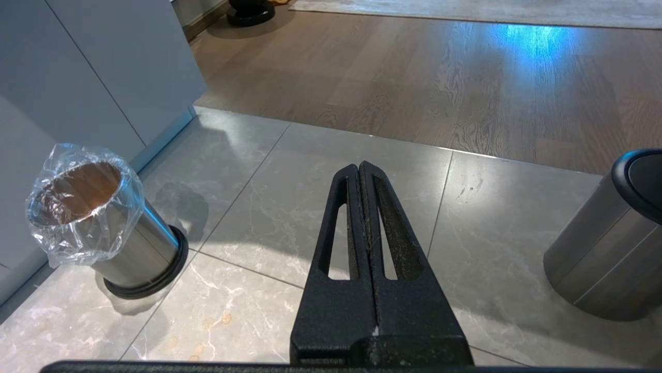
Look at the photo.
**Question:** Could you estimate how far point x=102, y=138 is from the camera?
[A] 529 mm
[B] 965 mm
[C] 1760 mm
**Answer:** [B] 965 mm

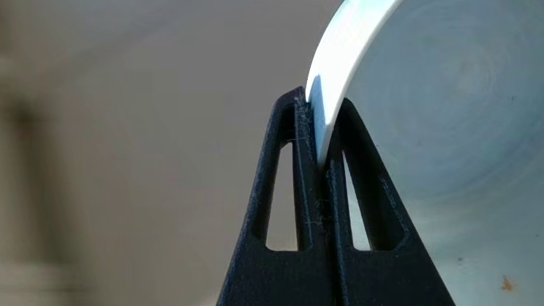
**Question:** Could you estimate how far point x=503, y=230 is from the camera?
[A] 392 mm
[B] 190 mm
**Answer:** [B] 190 mm

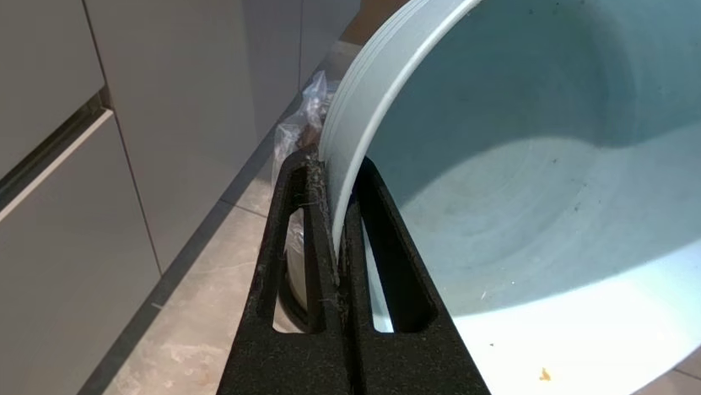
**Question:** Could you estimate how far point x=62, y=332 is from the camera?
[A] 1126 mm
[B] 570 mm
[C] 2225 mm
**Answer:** [B] 570 mm

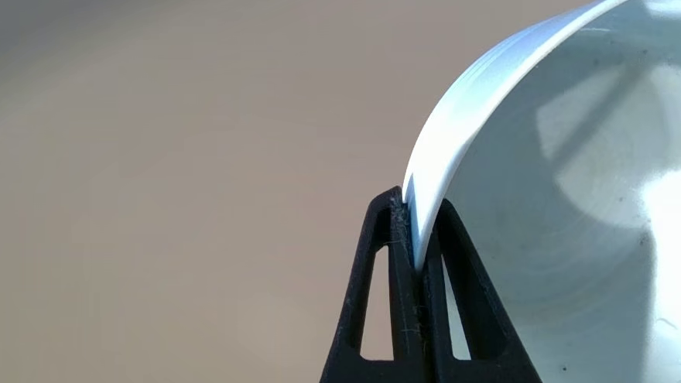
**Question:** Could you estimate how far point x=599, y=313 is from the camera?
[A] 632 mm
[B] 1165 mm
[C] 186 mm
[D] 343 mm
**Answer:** [C] 186 mm

